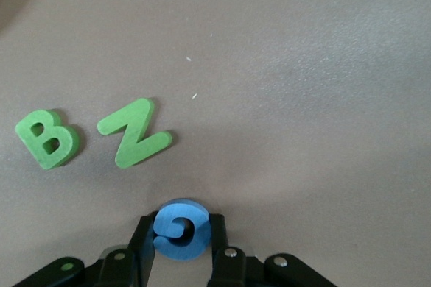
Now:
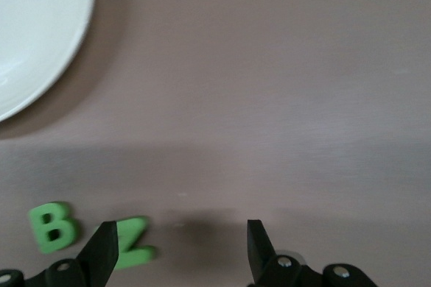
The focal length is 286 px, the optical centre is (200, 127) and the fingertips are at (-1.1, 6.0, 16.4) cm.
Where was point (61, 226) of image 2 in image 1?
[56, 133]
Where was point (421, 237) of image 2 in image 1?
out of view
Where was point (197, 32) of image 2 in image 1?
out of view
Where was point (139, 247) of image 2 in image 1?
[154, 133]
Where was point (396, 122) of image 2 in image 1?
out of view
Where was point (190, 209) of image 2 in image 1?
[202, 73]
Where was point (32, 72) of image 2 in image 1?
out of view
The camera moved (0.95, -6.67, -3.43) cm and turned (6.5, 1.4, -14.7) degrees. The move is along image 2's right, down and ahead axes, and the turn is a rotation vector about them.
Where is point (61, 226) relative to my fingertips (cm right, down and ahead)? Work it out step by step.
In image 1: (56, 133)
Lens distortion: small
Without the rotation = (56, 133) rotated by (-6.5, -1.4, 14.7) degrees = (46, 127)
Parallax in y = 127 - 226 = -99 px
Pixels from centre = 127 - 127 = 0 px
Depth = (focal length * move down - pixels from centre * move ahead) / parallax = (286 * (-6.67) - 0 * (-3.43)) / (-99) = (-1907.62 - 0) / (-99) = -1907.62 / (-99) = 19.3 cm
Right of the camera ≈ -9.5 cm
Down from the camera ≈ 6.8 cm
Offset = (right, down, depth) - fingertips = (-9.5, 6.8, 19.3) - (-1.1, 6.0, 16.4) = (-8.4, 0.8, 2.9) cm
Would closing now pinch that exact spot? no
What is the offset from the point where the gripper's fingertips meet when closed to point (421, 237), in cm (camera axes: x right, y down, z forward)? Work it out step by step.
In image 1: out of view, so can't triangulate
Depth ≈ 18.5 cm
Right of the camera ≈ 14.5 cm
Down from the camera ≈ 7.2 cm
Offset = (right, down, depth) - fingertips = (14.5, 7.2, 18.5) - (-1.1, 6.0, 16.4) = (15.6, 1.2, 2.1) cm
Would closing now pinch that exact spot? no
